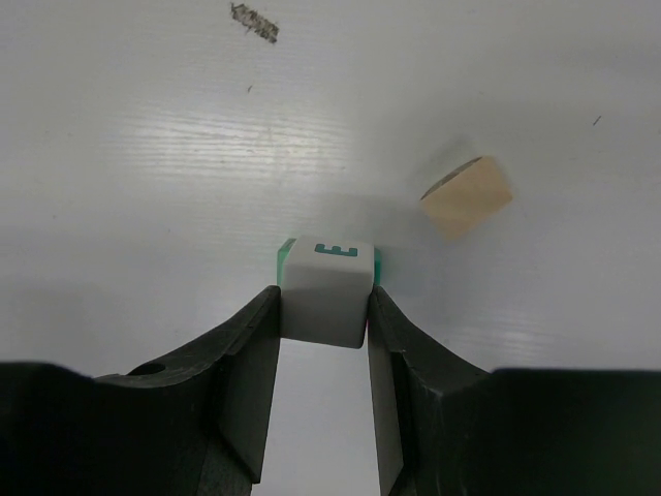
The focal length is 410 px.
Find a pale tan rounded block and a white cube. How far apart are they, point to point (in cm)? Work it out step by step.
Pale tan rounded block: pixel (473, 191), depth: about 22.5 cm
White cube: pixel (326, 273), depth: about 13.1 cm
Offset across the image: about 8.7 cm
Depth offset = 22.5 - 13.1 = 9.4 cm
Straight-line distance = sqrt(offset across the image^2 + depth offset^2) = sqrt(8.7^2 + 9.4^2) = 12.8 cm
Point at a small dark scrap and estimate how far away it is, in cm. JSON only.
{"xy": [258, 21], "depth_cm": 23.2}
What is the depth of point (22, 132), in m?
0.255
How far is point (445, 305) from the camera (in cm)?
26.4
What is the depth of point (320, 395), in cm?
28.4
